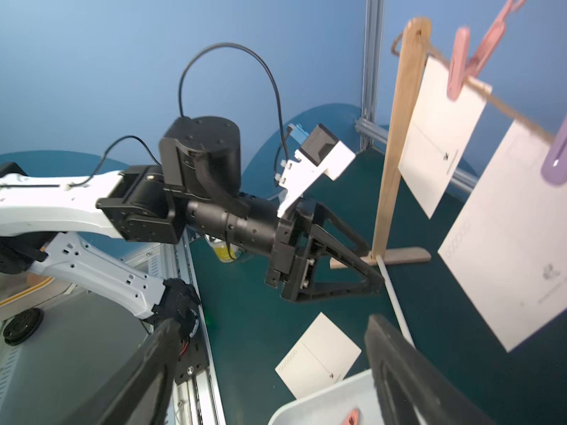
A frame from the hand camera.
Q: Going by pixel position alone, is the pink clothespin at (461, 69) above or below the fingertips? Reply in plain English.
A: The pink clothespin at (461, 69) appears above the fingertips in the photo.
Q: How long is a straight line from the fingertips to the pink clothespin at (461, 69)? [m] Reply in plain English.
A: The Euclidean distance from the gripper fingertips to the pink clothespin at (461, 69) is 0.257 m.
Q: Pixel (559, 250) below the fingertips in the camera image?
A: No.
